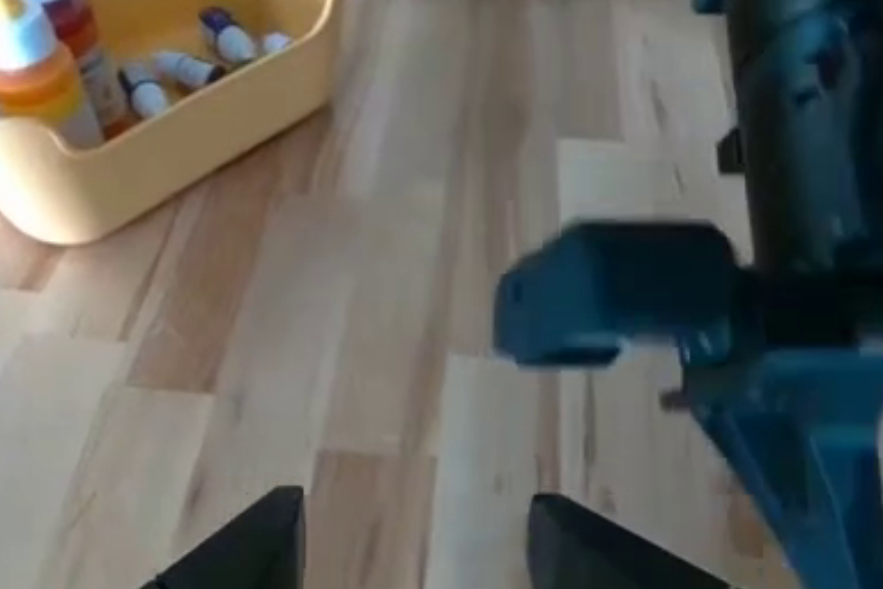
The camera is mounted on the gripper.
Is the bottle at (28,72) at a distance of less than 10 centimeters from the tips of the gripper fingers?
no
